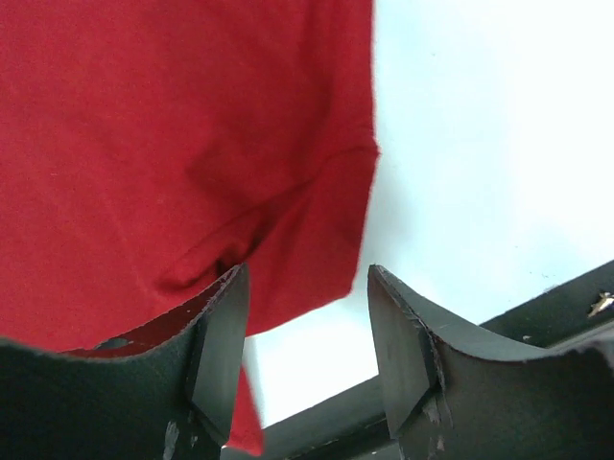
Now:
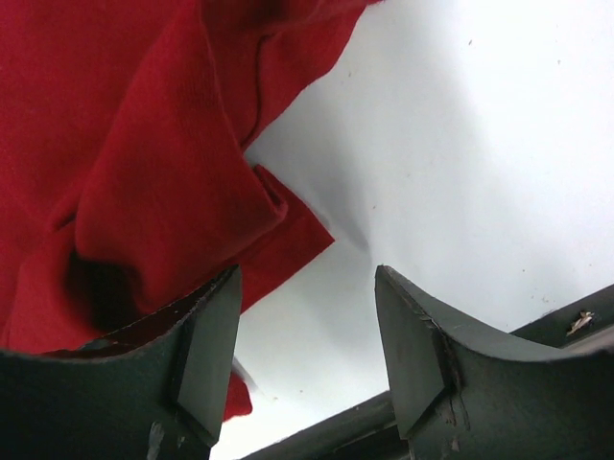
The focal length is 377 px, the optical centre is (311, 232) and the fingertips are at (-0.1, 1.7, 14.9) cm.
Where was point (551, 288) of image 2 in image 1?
[548, 264]
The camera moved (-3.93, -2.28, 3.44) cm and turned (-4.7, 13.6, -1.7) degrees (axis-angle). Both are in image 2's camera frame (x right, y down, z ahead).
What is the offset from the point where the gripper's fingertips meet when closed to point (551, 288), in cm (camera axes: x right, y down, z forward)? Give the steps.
In image 1: (548, 264)
Lens distortion: small
Corrected for the turn = (548, 264) rotated by (4.7, -13.6, 1.7) degrees = (436, 236)
Parallax in x = 436 - 551 = -115 px
Pixels from centre = 436 - 311 = 125 px
Depth = (focal length * move right - pixels from centre * move ahead) / parallax = (377 * (-3.93) - 125 * 3.44) / (-115) = (-1481.61 - 430) / (-115) = -1911.61 / (-115) = 16.6 cm
Right of the camera = (x - centre x) * depth / focal length = (551 - 311) * 16.6 / 377 = 10.6 cm
Down from the camera = (y - centre y) * depth / focal length = (288 - 232) * 16.6 / 377 = 2.5 cm
From the fingertips = (right, down, depth) - fingertips = (10.6, 2.5, 16.6) - (-0.1, 1.7, 14.9) = (10.7, 0.8, 1.7) cm
Would the fingertips close on that exact spot? no
